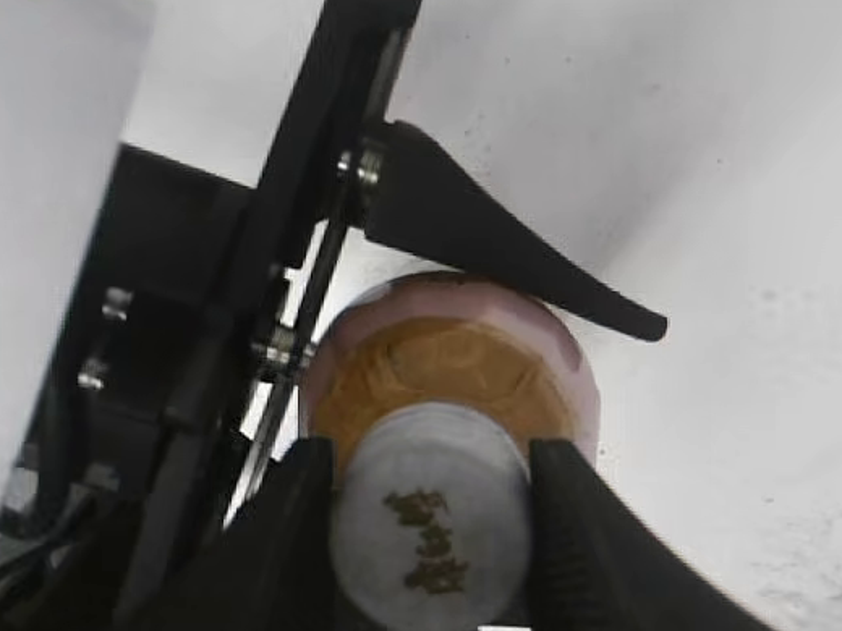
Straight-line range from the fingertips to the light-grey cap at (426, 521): 1.7 cm.
